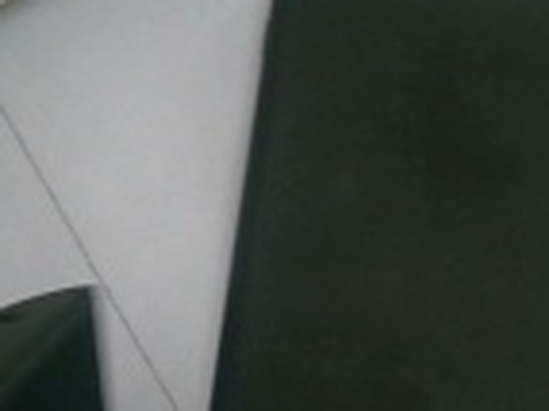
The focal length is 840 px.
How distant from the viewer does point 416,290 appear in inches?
5.96

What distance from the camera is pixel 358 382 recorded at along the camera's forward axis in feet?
0.481

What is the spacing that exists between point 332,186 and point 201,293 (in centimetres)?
3.3

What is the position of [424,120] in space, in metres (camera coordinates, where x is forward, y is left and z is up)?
(0.164, -0.030, 0.017)

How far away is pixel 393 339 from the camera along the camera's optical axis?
0.487 ft

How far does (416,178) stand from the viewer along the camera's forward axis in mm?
160

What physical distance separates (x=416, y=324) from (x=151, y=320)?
53mm

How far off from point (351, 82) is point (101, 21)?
0.060 metres

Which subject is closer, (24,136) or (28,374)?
(28,374)

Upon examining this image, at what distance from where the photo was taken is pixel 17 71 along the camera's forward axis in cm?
19.3

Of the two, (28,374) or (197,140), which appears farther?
(197,140)

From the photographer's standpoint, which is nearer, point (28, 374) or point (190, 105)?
point (28, 374)

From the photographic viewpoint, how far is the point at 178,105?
0.602 ft

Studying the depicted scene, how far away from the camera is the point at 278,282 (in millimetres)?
156

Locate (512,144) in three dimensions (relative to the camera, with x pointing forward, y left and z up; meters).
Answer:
(0.160, -0.046, 0.012)

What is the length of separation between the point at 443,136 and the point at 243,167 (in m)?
0.042

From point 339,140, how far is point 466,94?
2.7 cm

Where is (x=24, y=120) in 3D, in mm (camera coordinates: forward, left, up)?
(188, 52, 17)

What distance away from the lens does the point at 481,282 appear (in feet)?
0.493

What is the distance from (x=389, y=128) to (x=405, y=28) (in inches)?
0.89

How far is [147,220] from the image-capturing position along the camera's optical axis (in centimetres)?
17.5
